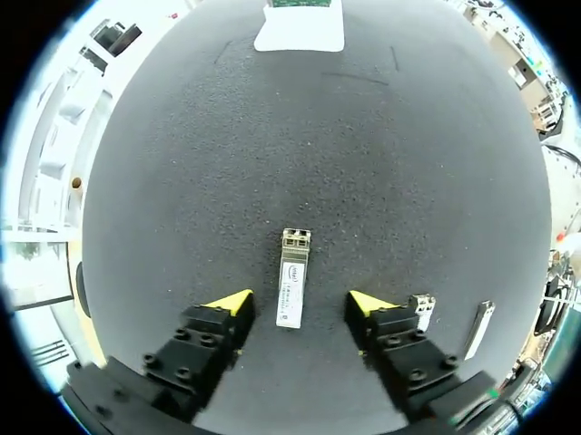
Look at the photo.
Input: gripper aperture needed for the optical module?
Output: approximately 1.4 cm
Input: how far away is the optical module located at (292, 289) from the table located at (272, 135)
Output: approximately 9.4 cm
